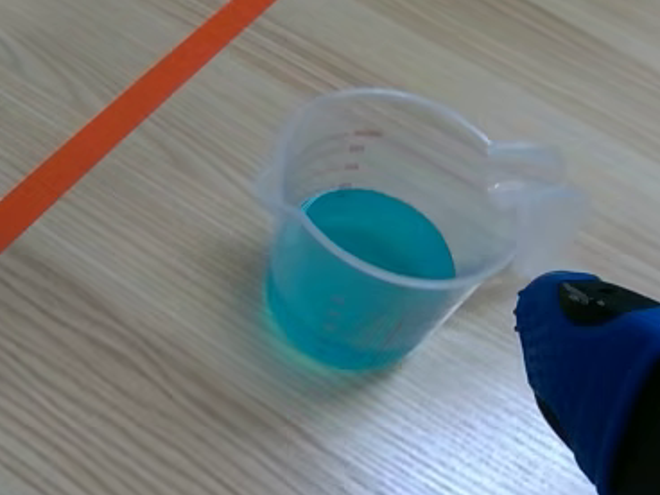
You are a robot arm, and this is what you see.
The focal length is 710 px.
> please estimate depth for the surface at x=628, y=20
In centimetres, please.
47.5
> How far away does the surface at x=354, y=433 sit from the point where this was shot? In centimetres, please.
29.2
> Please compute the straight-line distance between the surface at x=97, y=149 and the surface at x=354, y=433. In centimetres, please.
18.5
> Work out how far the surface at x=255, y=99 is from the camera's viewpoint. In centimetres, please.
38.0
